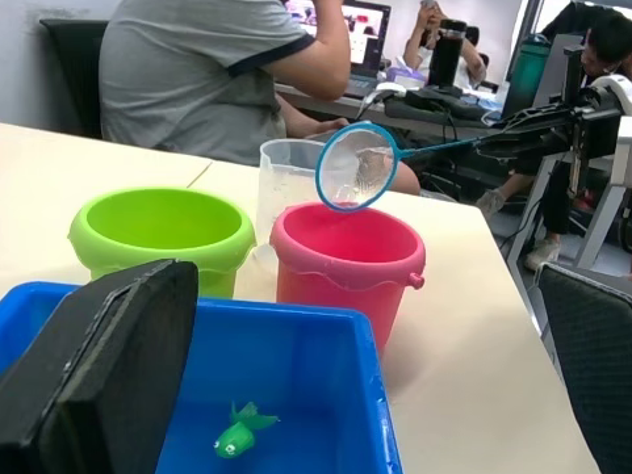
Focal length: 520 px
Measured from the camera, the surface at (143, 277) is 80 mm away.
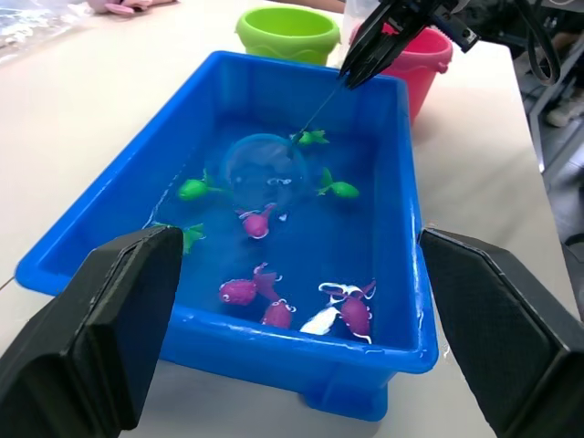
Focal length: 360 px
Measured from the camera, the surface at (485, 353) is 70 mm away.
